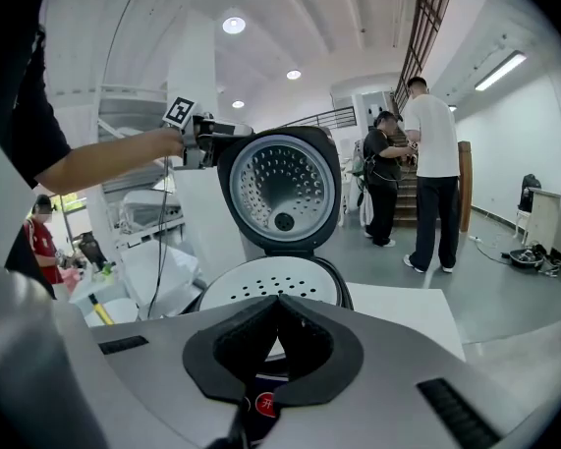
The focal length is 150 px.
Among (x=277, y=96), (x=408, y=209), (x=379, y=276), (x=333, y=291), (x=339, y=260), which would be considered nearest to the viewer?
(x=333, y=291)

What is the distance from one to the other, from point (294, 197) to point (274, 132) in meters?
0.141

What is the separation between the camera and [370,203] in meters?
2.059

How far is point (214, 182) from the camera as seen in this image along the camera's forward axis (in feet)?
2.613

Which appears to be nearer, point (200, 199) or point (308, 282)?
point (308, 282)

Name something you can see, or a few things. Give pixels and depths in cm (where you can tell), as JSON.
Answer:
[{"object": "raised lid", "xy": [280, 186], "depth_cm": 31.7}, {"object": "perforated inner plate", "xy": [272, 286], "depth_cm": 30.1}, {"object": "red button", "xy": [265, 404]}]

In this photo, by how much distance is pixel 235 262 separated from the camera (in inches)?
36.99

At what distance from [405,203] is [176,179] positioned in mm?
3006

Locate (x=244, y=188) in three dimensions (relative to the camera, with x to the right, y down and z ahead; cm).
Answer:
(-8.5, -8.5, 33.4)

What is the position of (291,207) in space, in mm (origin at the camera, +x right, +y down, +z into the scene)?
(24, -37, 329)

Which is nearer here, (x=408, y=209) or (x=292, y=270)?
(x=292, y=270)

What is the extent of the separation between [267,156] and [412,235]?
2336mm

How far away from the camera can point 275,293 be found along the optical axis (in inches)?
10.95

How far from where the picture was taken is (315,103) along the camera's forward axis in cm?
519.8

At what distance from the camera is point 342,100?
512.7 cm

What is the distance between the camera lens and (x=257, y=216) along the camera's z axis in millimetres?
357

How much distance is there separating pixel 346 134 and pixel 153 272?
651.3 centimetres

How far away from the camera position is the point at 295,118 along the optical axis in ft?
18.648
